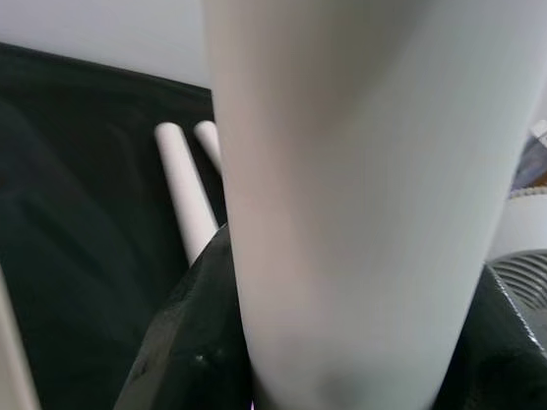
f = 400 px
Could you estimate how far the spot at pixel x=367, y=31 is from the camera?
1.7 inches

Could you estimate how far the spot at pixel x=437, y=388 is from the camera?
2.4 inches

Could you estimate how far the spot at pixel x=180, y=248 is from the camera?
13.0 inches

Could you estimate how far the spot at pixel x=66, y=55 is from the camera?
15.7 inches

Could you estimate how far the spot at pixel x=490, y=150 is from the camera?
1.9 inches

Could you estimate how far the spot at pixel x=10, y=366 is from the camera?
8.2 inches

